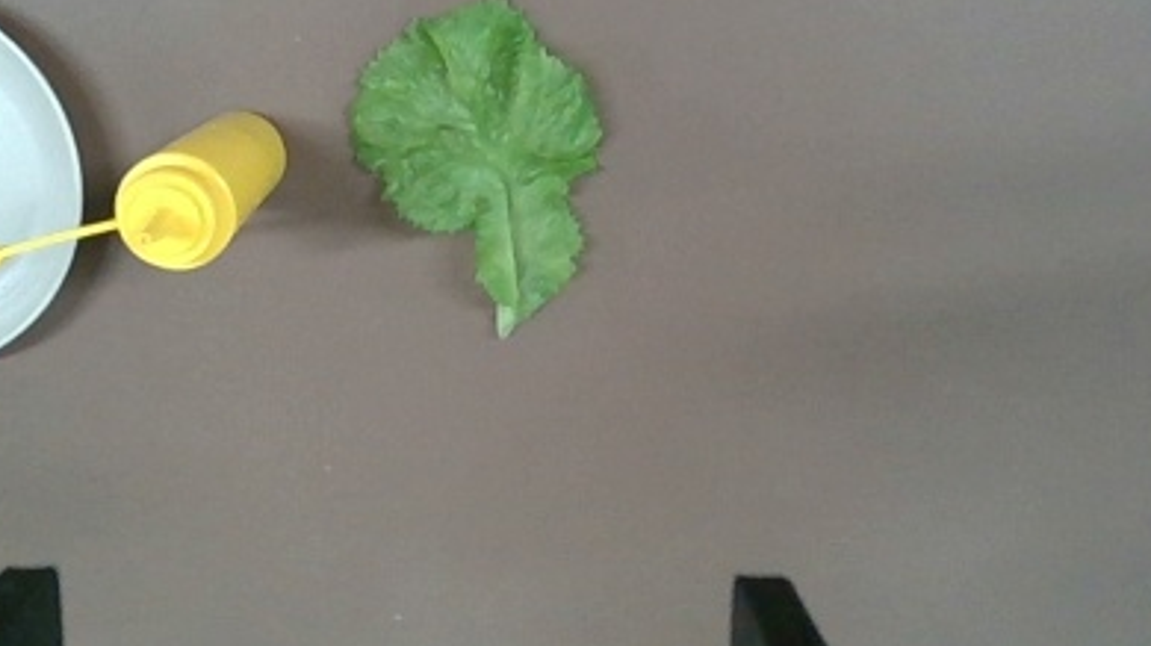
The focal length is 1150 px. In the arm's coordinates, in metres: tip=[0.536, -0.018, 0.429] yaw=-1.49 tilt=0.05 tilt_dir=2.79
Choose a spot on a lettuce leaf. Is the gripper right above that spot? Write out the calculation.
Lettuce leaf: at (470, 122)
Spot straight below the gripper: (468, 178)
Offset right in the image ≈ 0.002 m
Offset up in the image ≈ 0.028 m
Image right, in the arm's axes = (cos(yaw), sin(yaw)) = (cos(-1.49), sin(-1.49)) = (0.081, -0.997)
Image up, in the arm's axes = (-sin(yaw), cos(yaw)) = (0.997, 0.081)
Move = offset right * image right + offset up * image up = 0.002 * (0.081, -0.997) + 0.028 * (0.997, 0.081) = (0.028, 0.000) m
Goal = tip + move = (0.536, -0.018) + (0.028, 0.000) = (0.564, -0.018) m
Length of the move = sqrt(0.028^2 + 0.000^2) = 0.028 m
Lined up (within 0.02 m)? 0.028 >= 0.02, so no
